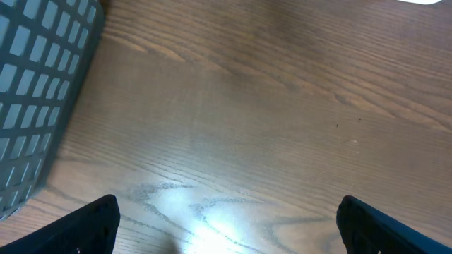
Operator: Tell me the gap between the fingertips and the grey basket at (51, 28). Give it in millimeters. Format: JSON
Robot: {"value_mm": 270}
